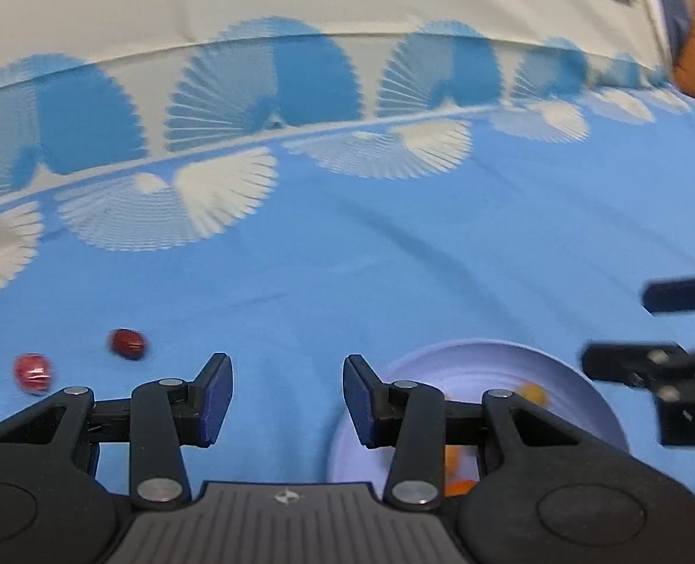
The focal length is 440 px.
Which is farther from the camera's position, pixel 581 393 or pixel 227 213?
pixel 227 213

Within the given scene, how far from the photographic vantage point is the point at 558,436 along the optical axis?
78mm

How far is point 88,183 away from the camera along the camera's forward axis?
17.61 inches

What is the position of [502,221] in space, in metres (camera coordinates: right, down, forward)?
(0.171, -0.063, 0.449)

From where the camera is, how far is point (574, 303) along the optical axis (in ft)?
1.18

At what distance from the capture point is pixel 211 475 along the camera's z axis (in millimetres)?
248

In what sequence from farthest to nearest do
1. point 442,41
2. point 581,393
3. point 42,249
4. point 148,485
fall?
point 442,41 > point 42,249 > point 581,393 > point 148,485

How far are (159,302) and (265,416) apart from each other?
0.15m

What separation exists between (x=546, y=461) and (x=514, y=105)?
0.78 m

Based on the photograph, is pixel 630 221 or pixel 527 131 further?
pixel 527 131

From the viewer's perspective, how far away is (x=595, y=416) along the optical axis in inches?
10.23

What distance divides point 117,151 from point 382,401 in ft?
1.59

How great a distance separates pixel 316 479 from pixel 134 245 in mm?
308

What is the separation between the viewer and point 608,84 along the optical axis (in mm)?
820

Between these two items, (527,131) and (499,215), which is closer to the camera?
(499,215)

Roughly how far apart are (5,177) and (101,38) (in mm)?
202

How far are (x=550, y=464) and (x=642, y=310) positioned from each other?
0.38 m

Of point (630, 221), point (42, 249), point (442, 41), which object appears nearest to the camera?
point (42, 249)

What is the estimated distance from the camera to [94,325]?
0.33 metres

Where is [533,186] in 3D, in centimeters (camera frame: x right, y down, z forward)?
(23.9, -11.7, 50.7)

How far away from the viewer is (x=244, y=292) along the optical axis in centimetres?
37.1

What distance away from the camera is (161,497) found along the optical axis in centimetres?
5.7

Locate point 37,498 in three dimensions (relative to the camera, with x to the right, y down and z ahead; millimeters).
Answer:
(-46, 35, 48)
